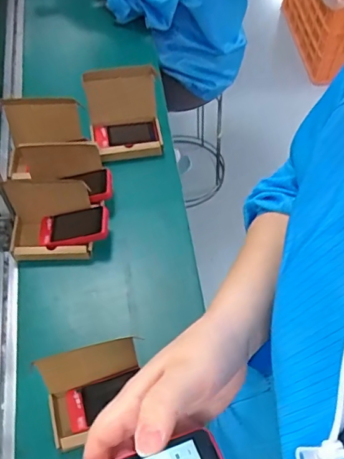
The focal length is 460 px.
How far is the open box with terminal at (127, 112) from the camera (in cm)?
88.6
